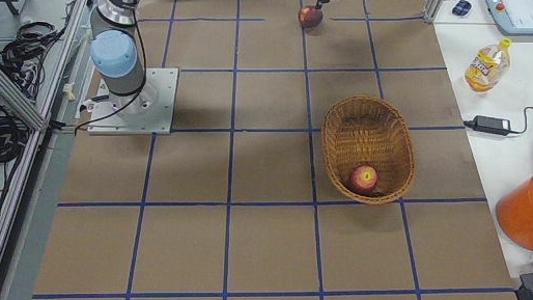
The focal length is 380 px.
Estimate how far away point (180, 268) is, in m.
0.978
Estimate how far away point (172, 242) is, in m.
1.009
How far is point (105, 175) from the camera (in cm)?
110.6
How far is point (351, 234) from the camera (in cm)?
101.9
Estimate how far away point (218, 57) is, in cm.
133.1
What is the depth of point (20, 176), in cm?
184.4
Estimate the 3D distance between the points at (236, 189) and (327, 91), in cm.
44.5
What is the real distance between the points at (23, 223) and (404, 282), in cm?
179.1
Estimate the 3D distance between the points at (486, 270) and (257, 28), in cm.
104.2
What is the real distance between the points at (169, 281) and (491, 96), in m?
1.210
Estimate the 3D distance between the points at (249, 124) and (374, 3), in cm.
71.4
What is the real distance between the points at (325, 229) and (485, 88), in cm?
80.1
